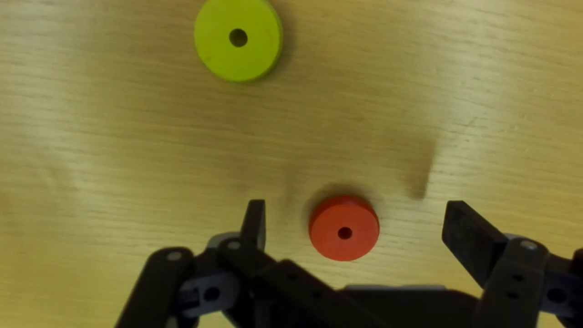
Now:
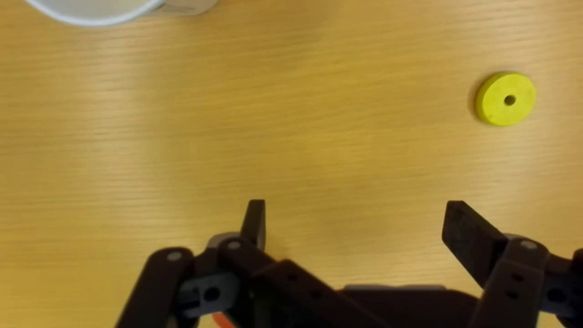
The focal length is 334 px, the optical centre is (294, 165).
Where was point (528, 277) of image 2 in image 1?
on the gripper
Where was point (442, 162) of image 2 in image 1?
[152, 124]
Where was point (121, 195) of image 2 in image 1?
out of view
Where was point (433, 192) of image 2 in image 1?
[142, 169]
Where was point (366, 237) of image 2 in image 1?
[45, 217]
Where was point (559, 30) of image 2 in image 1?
out of view
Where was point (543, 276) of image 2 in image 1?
on the gripper
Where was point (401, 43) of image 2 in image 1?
out of view
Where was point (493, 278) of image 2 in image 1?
on the gripper
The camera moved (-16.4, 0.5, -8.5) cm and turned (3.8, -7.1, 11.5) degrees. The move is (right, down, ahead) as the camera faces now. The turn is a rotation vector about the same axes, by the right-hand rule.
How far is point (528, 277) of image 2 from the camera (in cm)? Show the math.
Match in image 1: it moves with the camera, so can't triangulate
Depth by eye ~ 9.1 cm
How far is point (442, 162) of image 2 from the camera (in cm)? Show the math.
Match in image 1: (152, 124)
Lens distortion: small
Without the rotation = (152, 124) rotated by (-3.8, 7.1, -11.5) degrees = (196, 171)
Parallax in x = 196 - 442 = -246 px
Pixels from centre = 196 - 294 = -98 px
Depth = (focal length * move right - pixels from centre * move ahead) / parallax = (334 * (-16.4) - (-98) * (-8.5)) / (-246) = (-5477.6 - 833) / (-246) = -6310.6 / (-246) = 25.7 cm
